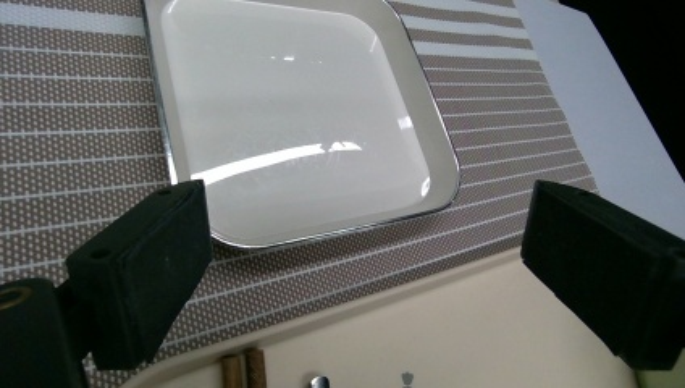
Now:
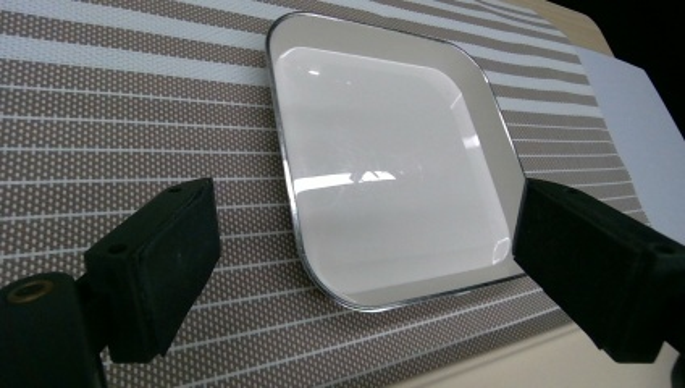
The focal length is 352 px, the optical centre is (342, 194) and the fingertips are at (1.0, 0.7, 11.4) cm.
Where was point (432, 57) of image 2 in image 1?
[345, 3]
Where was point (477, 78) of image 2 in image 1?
[395, 24]
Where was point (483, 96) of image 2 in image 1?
[402, 43]
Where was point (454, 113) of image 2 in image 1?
[374, 58]
